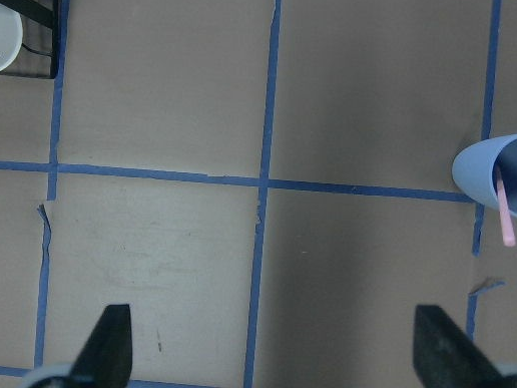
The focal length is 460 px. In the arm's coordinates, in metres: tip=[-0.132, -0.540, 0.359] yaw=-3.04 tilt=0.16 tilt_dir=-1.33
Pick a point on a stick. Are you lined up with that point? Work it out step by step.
Stick: at (505, 217)
Going straight down, the gripper lands at: (255, 216)
Gap right in the picture ~ 0.222 m
Gap up in the picture ~ 0.005 m
Picture right, in the arm's axes = (cos(yaw), sin(yaw)) = (cos(-3.04), sin(-3.04)) = (-0.995, -0.101)
Picture up, in the arm's axes = (-sin(yaw), cos(yaw)) = (0.101, -0.995)
Move = gap right * picture right + gap up * picture up = 0.222 * (-0.995, -0.101) + 0.005 * (0.101, -0.995) = (-0.220, -0.027) m
New position = tip + move = (-0.132, -0.540) + (-0.220, -0.027) = (-0.352, -0.567) m
Distance to move = sqrt((-0.220)**2 + (-0.027)**2) = 0.222 m
Lined up (within 0.02 m)? 0.222 >= 0.02, so no
